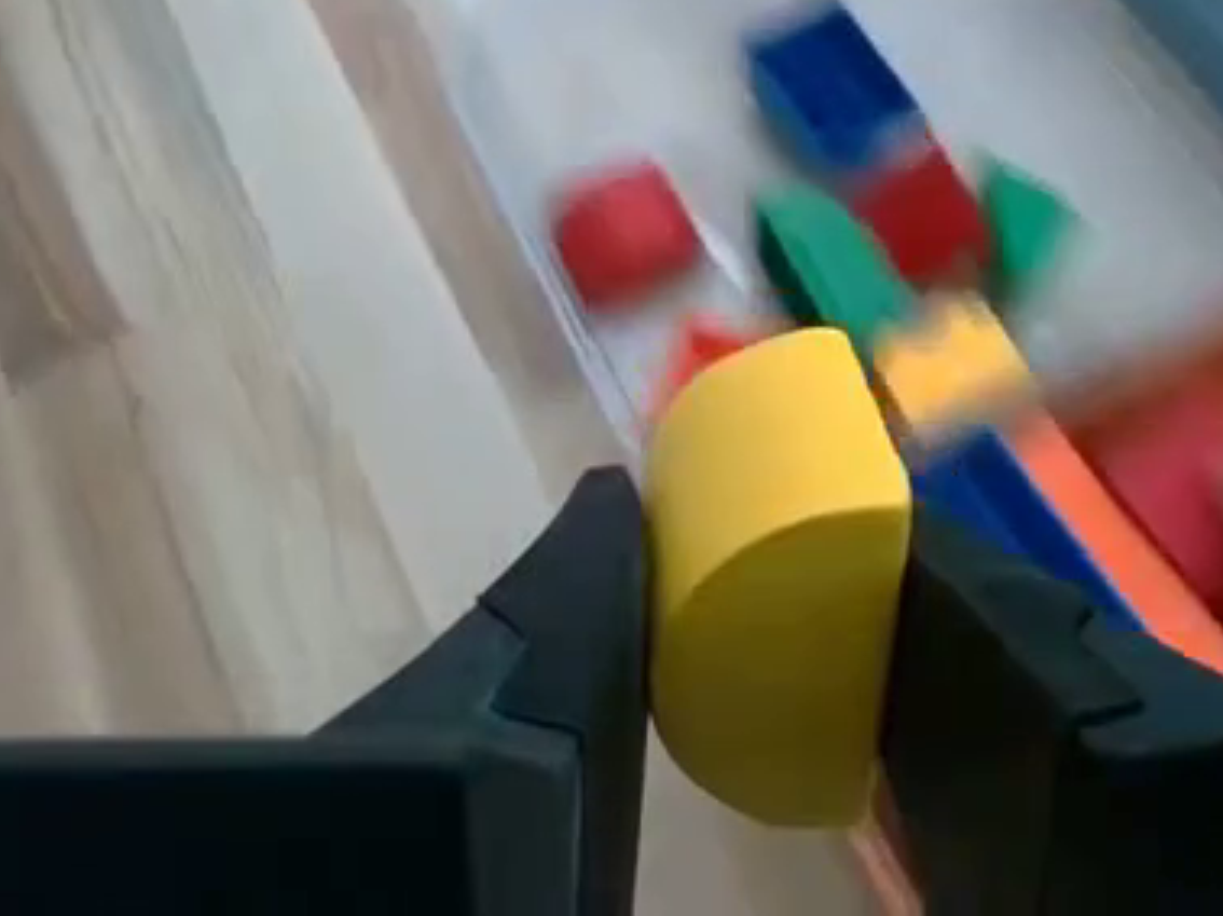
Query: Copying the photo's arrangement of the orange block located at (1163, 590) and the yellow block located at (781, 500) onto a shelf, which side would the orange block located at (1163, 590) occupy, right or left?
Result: right
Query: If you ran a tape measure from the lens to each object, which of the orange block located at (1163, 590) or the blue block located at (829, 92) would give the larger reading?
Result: the blue block
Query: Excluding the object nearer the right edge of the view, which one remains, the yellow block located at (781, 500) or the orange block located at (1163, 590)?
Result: the yellow block
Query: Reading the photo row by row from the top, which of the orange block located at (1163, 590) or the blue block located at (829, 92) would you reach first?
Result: the blue block
